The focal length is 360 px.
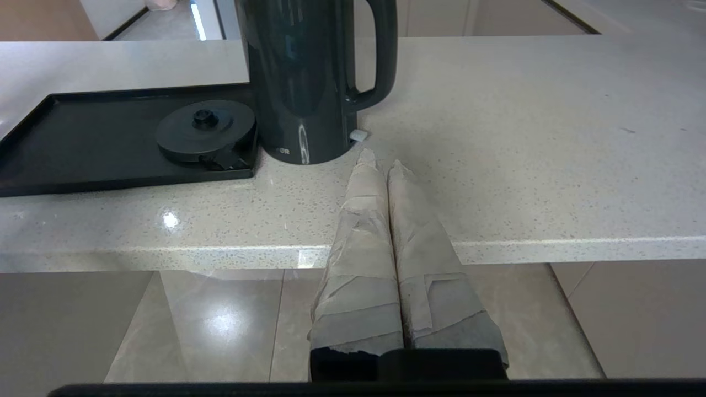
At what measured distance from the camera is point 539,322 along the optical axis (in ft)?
3.893

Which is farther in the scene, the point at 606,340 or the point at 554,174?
the point at 606,340

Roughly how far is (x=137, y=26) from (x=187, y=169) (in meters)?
3.862

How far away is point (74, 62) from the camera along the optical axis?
681 mm

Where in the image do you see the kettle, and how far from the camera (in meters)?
(309, 77), 0.389 meters

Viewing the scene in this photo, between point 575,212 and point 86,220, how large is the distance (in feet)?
1.814

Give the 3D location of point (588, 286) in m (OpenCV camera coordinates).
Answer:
(0.746, 0.273, 1.123)

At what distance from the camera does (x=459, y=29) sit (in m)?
1.790

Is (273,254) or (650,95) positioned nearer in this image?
(273,254)

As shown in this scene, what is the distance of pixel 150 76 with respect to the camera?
640 millimetres

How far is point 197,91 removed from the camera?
0.591 m

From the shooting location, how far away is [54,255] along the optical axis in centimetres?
36.3

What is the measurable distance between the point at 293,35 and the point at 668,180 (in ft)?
1.618

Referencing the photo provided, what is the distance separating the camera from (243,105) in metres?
0.518

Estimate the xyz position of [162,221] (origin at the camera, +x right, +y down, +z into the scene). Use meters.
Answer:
(-0.211, 0.022, 0.387)

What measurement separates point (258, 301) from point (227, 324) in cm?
12.0

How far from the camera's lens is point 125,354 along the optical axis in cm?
117.4

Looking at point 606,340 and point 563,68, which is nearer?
point 563,68
